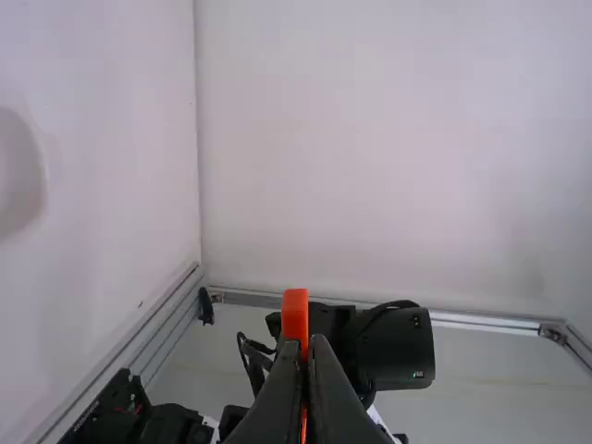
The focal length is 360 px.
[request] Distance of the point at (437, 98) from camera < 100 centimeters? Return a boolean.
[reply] True
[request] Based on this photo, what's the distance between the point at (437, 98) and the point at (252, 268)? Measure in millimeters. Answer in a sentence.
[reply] Taking depth into account, the point at (437, 98) and the point at (252, 268) are 653 millimeters apart.
